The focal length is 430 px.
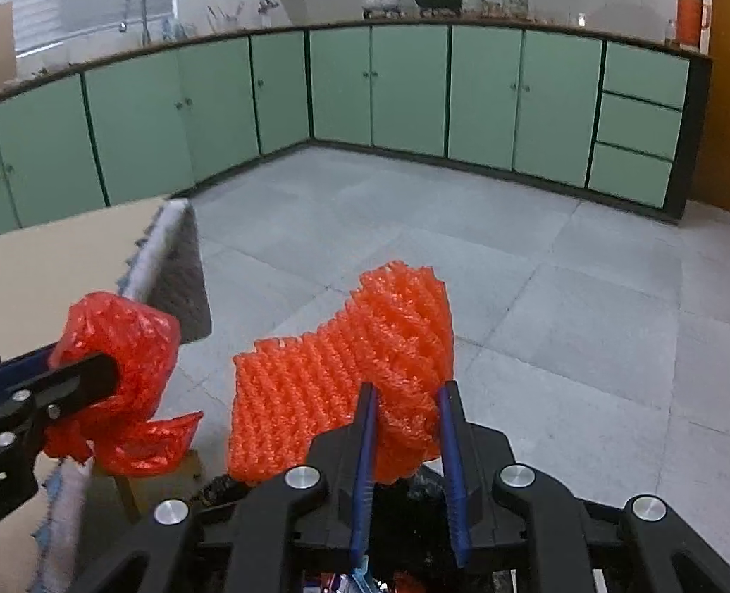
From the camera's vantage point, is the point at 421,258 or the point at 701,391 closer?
the point at 701,391

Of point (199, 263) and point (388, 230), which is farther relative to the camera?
point (388, 230)

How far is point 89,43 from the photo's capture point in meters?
1.437

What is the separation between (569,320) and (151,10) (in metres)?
2.595

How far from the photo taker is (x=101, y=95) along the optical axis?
1444 millimetres

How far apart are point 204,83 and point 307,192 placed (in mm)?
774

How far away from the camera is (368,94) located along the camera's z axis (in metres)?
2.184

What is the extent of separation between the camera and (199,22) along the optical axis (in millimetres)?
2125

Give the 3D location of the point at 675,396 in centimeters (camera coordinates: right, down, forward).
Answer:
(72.6, 24.5, 81.4)

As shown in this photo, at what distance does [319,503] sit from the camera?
0.077 metres

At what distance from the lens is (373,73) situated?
2097mm

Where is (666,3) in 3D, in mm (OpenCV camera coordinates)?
(1479, -1494, 1405)

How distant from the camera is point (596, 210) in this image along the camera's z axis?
65.98 inches

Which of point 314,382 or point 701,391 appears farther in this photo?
point 701,391

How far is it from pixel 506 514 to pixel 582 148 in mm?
1957

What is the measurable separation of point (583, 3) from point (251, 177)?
2035mm

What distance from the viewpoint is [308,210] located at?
5.883ft
